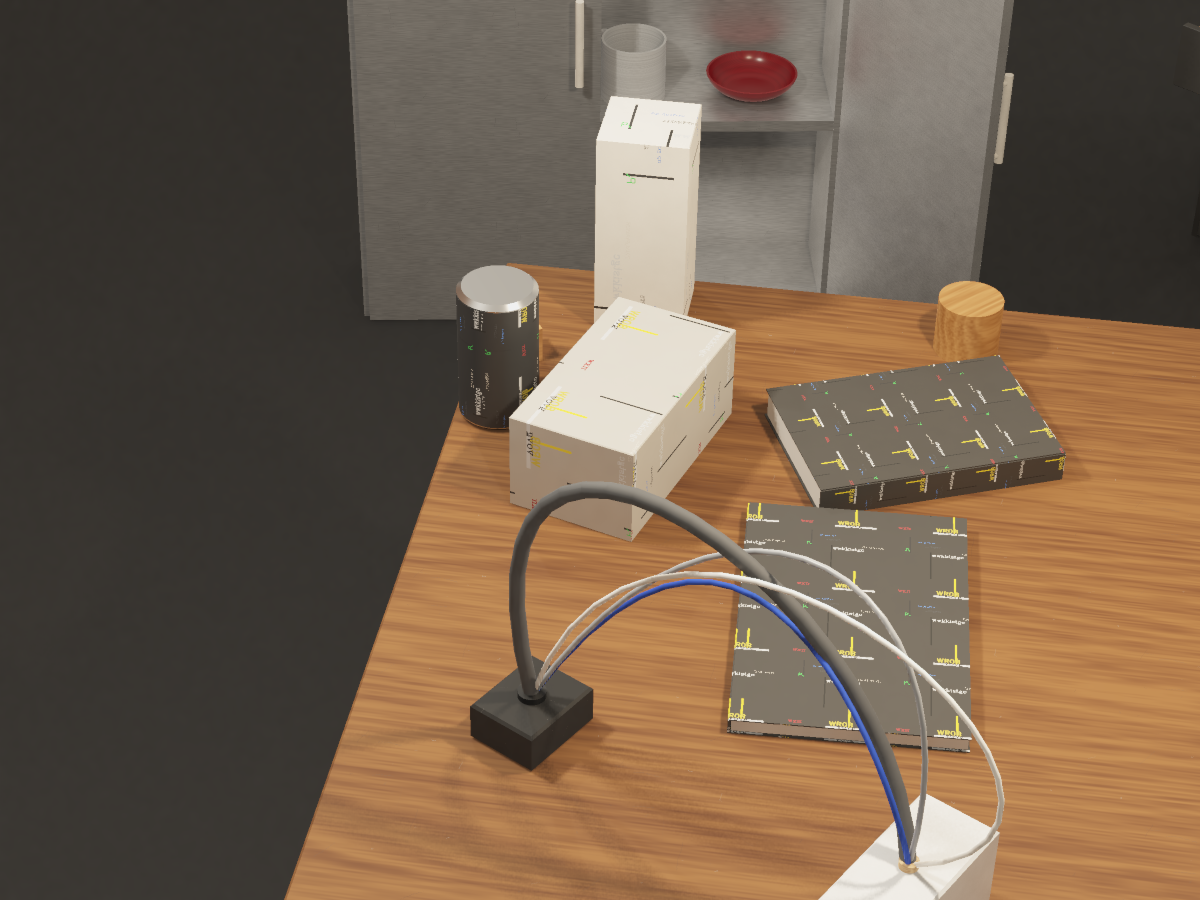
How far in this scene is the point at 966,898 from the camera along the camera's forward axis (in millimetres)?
1543

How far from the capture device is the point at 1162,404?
202.8 centimetres

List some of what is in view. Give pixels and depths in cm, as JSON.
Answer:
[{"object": "book", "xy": [913, 435], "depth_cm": 194.4}]

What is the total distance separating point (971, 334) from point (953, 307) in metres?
0.027

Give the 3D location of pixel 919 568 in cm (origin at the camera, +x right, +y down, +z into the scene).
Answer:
(24.0, 8.9, 183.3)

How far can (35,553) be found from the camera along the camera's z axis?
3.017 metres

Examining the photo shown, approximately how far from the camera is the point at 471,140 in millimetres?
3265

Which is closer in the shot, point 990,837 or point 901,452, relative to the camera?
point 990,837

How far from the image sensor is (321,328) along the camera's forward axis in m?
3.420

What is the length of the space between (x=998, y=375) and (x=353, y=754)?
656 mm

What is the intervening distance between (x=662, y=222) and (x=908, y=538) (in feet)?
1.183

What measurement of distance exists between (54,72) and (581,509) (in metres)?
2.400

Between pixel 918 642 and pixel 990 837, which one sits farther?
pixel 918 642

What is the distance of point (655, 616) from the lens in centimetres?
180.5

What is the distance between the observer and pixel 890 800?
148.5 cm

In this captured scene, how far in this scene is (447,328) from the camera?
3.424 meters

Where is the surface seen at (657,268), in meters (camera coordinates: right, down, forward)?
(0.049, -0.153, 2.063)

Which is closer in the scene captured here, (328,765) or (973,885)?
(973,885)
